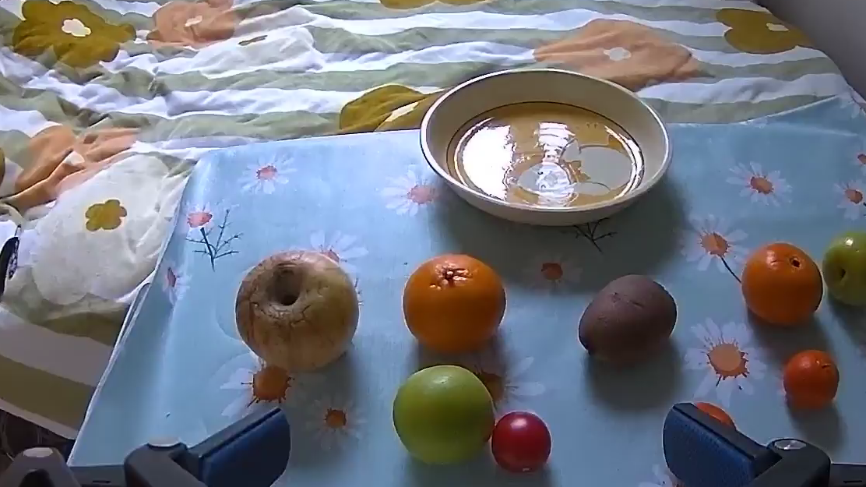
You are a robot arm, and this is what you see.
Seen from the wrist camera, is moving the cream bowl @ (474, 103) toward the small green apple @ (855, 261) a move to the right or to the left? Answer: right
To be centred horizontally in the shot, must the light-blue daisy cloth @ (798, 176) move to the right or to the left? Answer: left
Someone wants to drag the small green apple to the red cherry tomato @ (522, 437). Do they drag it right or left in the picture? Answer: left
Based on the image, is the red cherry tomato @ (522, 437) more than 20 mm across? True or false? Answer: true
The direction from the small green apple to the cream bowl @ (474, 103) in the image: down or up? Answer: up
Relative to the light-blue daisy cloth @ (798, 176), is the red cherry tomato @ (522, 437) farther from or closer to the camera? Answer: closer
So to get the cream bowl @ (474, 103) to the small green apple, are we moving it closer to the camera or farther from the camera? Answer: closer
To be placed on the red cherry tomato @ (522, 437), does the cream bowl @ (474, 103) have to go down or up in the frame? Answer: down
